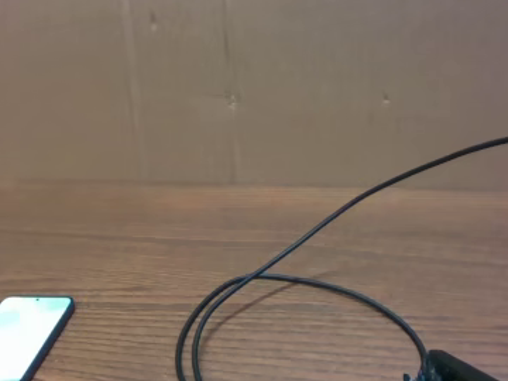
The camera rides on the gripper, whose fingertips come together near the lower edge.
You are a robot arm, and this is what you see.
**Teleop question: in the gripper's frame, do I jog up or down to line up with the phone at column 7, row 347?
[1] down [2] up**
[1]

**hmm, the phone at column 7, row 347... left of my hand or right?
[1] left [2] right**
[1]

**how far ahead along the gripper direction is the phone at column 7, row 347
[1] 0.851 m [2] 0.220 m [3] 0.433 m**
[2]

